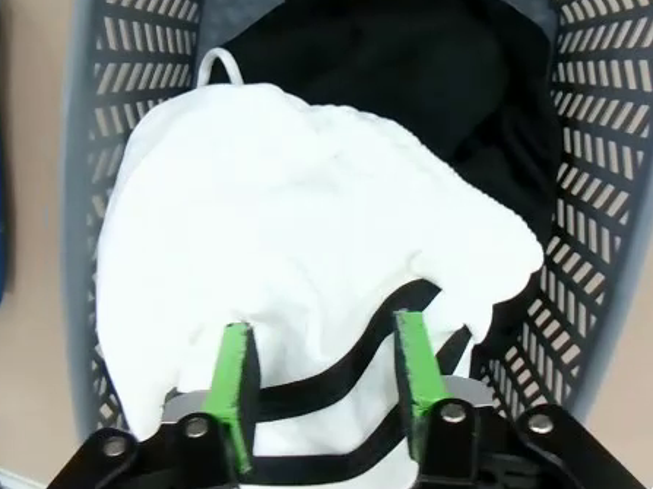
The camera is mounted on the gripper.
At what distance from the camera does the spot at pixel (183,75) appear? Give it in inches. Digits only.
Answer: 10.6
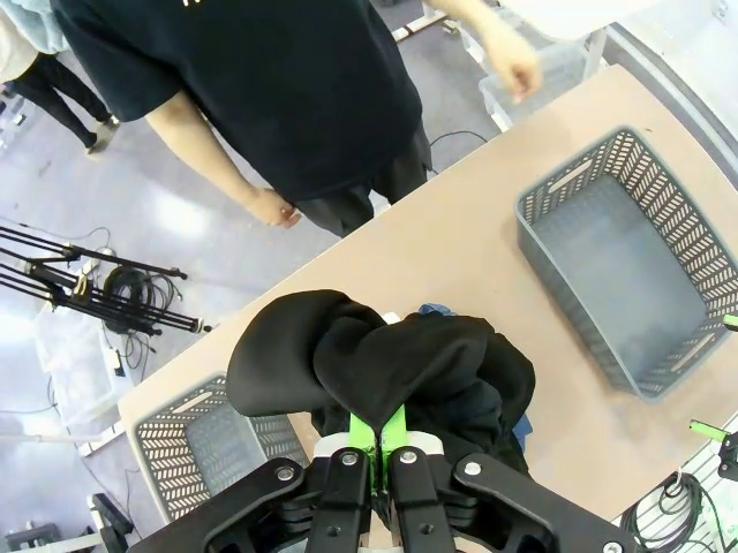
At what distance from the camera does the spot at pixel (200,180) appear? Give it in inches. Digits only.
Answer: 76.3
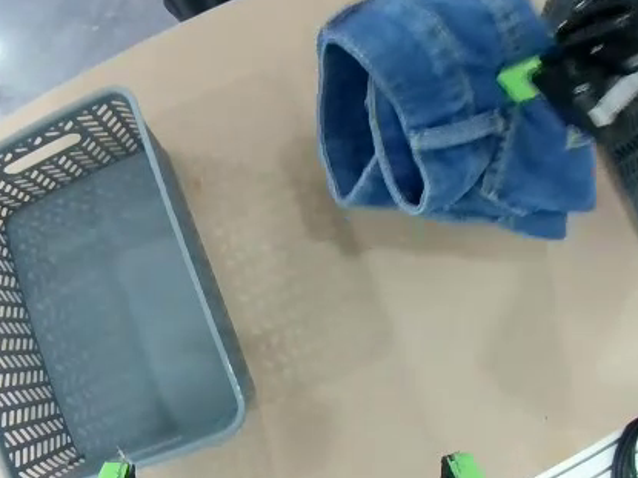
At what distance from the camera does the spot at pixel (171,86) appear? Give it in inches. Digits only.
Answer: 22.6
